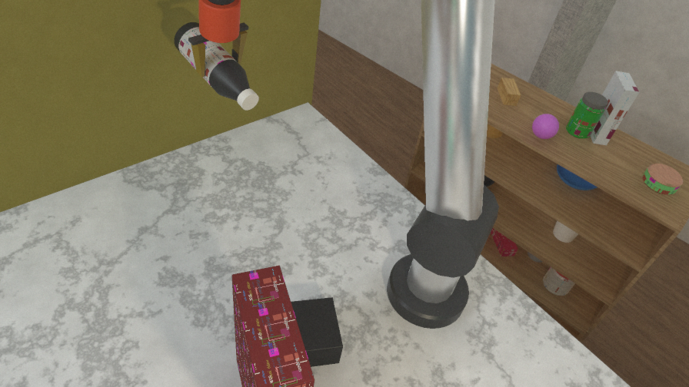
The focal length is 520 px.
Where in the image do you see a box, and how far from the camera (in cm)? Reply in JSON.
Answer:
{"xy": [319, 330], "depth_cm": 76.3}

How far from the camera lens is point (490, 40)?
0.575m

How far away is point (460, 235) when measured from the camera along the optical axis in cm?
69.3

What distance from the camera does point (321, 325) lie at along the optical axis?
2.524 feet

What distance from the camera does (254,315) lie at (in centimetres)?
58.3

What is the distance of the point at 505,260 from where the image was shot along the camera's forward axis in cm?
170.8

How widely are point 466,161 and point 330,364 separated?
37.1 centimetres

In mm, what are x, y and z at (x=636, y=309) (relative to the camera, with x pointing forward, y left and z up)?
(2045, -1152, -460)

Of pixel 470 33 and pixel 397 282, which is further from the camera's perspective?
pixel 397 282

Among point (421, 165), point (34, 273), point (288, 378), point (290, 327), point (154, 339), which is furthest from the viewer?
point (421, 165)

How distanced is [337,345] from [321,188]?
1.239 feet

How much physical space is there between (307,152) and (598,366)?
67.7 centimetres

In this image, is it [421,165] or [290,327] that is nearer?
[290,327]

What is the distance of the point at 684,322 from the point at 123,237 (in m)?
2.098

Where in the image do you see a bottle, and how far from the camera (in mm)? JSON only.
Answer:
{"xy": [218, 67], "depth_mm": 776}

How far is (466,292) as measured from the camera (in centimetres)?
86.6

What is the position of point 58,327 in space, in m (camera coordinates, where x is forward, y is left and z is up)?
(0.773, 0.428, -0.200)

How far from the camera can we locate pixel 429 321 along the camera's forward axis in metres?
0.829

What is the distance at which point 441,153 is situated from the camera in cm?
64.8
